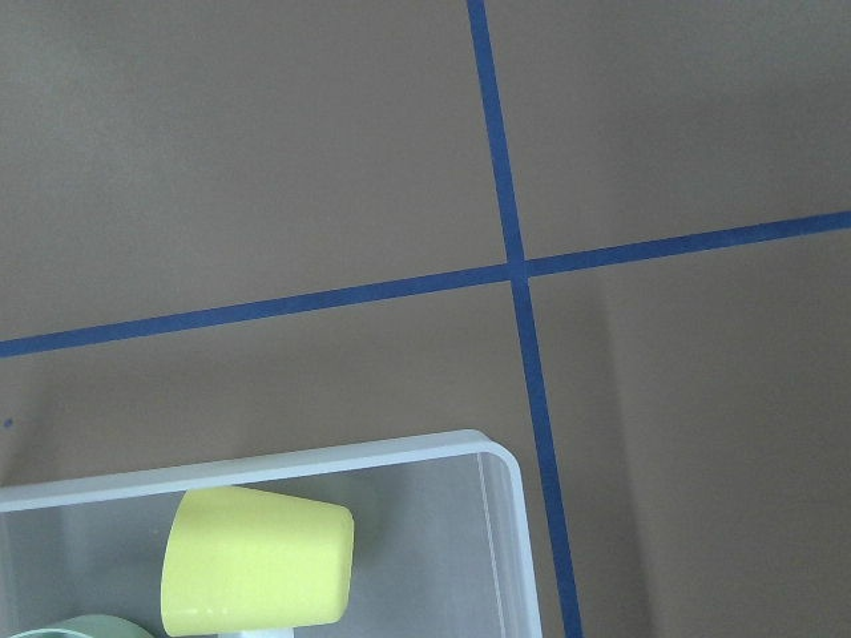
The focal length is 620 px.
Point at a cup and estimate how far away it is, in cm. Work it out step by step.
Position in the image: (258, 558)
Opposite edges: (165, 561), (350, 561)
Apparent span = 350 − 165 = 185 px
Physical span ≈ 8.7 cm
Depth = focal length × physical span / apparent span = 620 × 8.7 / 185 = 29.2 cm
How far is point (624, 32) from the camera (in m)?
0.35
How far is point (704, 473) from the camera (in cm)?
34.5
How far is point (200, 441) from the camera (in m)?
0.36
